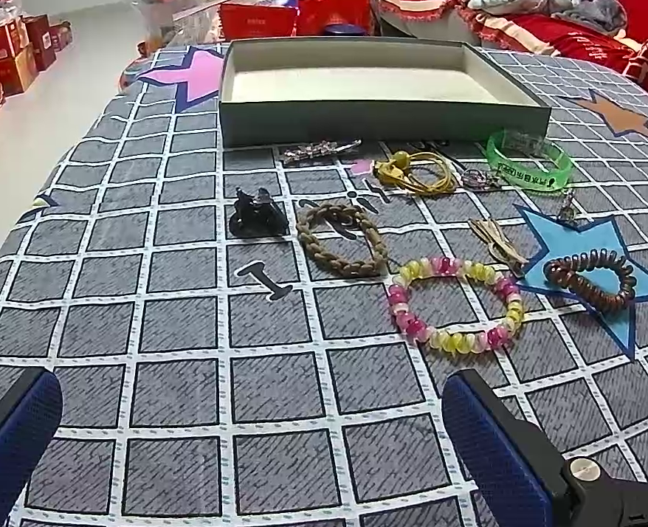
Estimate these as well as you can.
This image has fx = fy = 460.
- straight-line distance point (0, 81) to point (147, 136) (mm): 2432
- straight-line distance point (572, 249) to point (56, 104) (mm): 2308
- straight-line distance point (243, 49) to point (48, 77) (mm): 2460
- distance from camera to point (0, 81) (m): 1.923
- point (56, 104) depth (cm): 187.0
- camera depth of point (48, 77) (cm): 219.8
